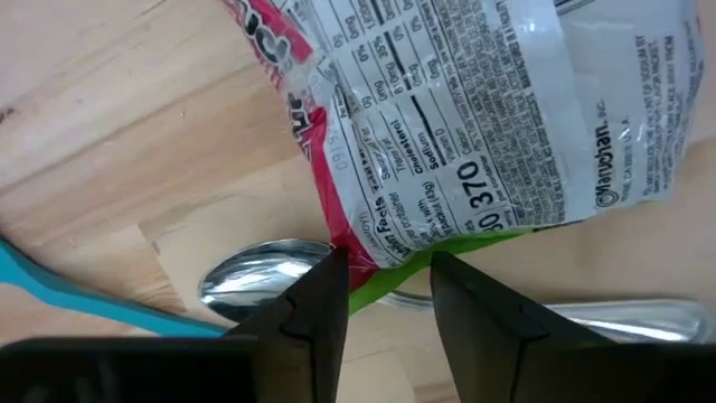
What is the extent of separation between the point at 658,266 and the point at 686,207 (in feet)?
0.074

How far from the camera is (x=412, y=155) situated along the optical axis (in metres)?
0.089

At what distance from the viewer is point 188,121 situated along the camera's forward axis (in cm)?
13.5

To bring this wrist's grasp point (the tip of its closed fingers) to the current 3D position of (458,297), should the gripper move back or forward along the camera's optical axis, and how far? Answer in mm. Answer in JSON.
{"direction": "back", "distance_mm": 28}

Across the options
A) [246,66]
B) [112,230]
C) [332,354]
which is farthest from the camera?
[112,230]

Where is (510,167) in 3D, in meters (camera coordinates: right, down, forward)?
(0.036, -0.009, 0.087)

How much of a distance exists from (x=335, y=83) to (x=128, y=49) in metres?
0.092

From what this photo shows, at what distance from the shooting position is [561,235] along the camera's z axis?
13.0cm

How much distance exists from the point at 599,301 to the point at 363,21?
0.129m

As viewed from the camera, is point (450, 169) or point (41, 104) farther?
point (41, 104)

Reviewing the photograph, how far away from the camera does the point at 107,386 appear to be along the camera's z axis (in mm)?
35

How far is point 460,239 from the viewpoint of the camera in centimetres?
11.2

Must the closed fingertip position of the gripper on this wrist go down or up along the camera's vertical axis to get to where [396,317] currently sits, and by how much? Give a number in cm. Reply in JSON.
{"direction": "down", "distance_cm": 2.8}

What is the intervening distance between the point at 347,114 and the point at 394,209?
0.027 metres

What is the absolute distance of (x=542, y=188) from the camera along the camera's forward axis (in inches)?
3.49

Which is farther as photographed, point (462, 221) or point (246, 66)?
point (246, 66)

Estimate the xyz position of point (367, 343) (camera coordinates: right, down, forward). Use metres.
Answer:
(0.004, 0.059, 0.153)

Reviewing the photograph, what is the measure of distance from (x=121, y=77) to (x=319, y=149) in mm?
91

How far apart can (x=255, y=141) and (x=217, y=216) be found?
0.035 m

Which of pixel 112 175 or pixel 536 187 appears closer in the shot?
pixel 536 187

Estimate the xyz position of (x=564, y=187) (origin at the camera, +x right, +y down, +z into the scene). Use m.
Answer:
(0.050, -0.004, 0.088)

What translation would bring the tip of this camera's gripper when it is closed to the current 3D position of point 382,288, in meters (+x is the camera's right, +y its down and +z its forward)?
(-0.003, 0.010, 0.012)

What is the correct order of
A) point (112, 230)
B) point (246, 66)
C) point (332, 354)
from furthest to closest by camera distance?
point (112, 230) → point (246, 66) → point (332, 354)

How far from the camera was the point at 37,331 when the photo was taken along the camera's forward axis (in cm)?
17.4

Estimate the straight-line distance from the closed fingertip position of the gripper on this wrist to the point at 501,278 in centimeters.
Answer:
5.2

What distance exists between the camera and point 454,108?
8.2 cm

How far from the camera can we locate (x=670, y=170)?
0.294 feet
